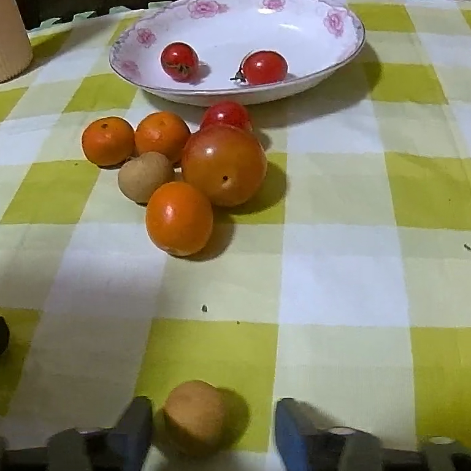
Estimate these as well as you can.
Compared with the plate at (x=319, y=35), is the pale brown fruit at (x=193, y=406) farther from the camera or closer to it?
Closer
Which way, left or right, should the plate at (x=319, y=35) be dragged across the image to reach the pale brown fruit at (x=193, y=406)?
Left
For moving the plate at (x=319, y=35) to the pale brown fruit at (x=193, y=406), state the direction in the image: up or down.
Down
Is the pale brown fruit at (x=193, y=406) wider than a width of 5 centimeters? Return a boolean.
False
